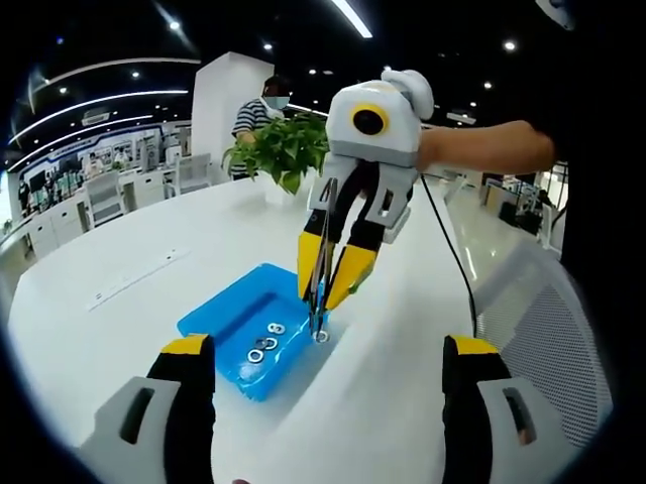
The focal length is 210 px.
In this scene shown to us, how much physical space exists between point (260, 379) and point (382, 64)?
4.45 metres

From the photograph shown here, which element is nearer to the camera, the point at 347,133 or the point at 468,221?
the point at 347,133

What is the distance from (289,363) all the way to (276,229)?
0.40m

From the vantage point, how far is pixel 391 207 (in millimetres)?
155

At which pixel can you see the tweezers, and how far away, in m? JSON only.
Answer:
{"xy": [323, 267], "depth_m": 0.151}

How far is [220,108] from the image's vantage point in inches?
97.89

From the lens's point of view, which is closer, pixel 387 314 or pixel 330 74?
pixel 387 314

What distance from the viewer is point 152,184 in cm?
176.3

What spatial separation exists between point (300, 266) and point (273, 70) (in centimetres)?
429.2

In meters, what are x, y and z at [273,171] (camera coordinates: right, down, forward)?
(-0.164, -0.215, 0.607)

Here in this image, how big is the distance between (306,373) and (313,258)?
0.15m

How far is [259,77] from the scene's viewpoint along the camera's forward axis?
2.72 m

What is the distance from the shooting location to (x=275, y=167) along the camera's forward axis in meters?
0.61

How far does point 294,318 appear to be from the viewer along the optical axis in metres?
0.28

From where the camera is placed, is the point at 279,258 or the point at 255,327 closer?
the point at 255,327

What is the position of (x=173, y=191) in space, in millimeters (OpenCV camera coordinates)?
(-1845, -619, 2015)

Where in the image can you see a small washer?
(321, 336)

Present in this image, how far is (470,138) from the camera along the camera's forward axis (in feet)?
0.67

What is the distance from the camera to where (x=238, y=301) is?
26.7cm
